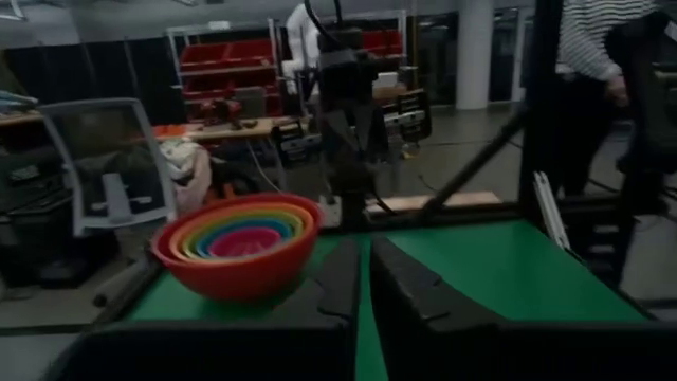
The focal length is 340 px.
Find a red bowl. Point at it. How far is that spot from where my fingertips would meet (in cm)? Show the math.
Where the fingertips would meet: pixel (372, 253), depth ≈ 11.0 cm
Red bowl: pixel (240, 280), depth ≈ 46.3 cm
Forward = object depth - fingertip depth = 46.3 - 11.0 = 35.3 cm
Right of the fingertips ≈ -14.6 cm
Down from the fingertips ≈ 9.9 cm
Distance = √(forward² + right² + down²) = √(35.3² + (-14.6)² + 9.9²) = 39.5 cm
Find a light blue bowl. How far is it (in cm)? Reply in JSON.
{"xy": [273, 223], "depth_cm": 62.9}
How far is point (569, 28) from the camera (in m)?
1.702
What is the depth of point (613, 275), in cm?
73.6
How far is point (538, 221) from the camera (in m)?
0.694
